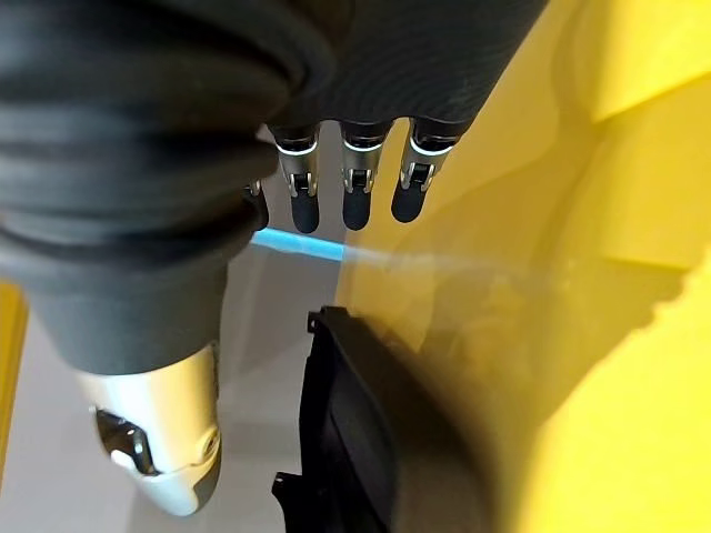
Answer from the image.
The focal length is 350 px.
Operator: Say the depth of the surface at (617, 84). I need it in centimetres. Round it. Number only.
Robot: 12
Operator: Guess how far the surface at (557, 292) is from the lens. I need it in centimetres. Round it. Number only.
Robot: 13
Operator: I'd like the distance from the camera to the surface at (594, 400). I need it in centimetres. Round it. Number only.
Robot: 12
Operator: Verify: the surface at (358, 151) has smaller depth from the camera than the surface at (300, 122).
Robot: no
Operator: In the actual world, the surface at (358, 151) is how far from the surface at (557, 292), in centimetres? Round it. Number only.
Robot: 9
